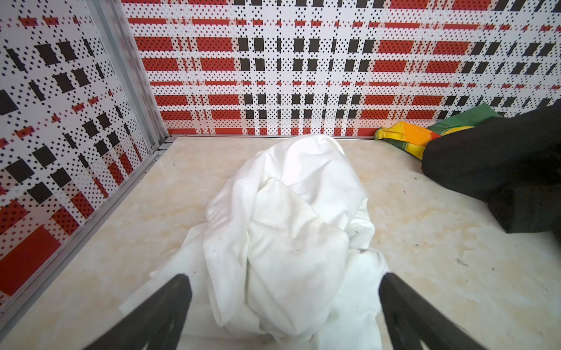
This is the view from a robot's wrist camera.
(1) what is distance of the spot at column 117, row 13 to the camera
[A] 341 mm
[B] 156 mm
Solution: [A]
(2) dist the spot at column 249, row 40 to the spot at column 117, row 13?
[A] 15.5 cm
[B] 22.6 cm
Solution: [B]
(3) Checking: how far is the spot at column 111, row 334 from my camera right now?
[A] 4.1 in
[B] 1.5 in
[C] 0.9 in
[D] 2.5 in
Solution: [D]
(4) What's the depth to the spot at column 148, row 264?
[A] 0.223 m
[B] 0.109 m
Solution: [A]
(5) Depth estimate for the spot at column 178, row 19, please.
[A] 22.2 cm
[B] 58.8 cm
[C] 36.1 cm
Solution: [C]
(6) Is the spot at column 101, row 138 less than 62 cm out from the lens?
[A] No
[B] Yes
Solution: [B]
